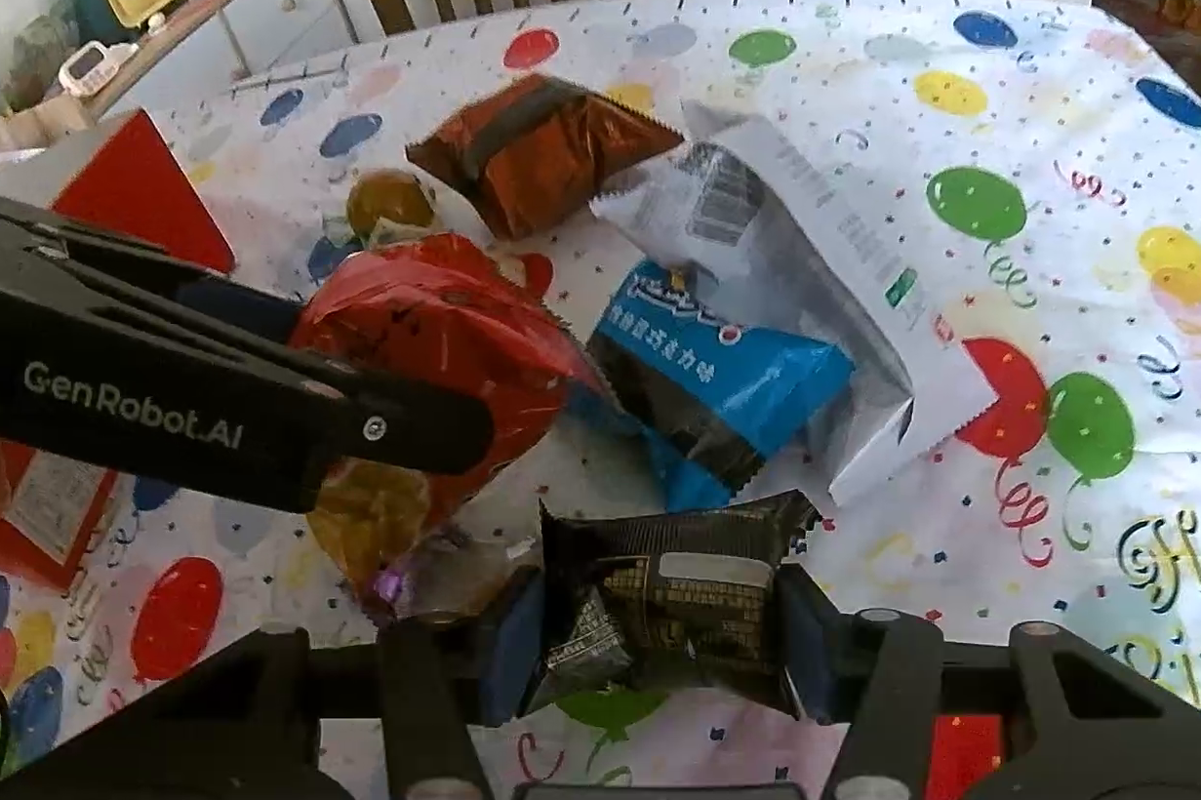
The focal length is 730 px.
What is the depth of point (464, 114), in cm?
27.9
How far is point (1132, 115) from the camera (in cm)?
29.6
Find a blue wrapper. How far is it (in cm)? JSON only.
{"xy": [717, 397], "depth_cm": 19.0}
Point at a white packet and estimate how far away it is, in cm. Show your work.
Location: (777, 248)
Endpoints: (684, 145), (934, 445)
Apparent size = sqrt((934 - 684)**2 + (445 - 145)**2) = 391 px
Actual size ~ 11.0 cm
Depth = focal length * actual size / apparent size = 730 * 11.0 / 391 = 20.5 cm
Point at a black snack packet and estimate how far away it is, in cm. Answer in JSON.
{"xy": [685, 586], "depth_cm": 12.4}
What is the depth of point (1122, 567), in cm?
17.1
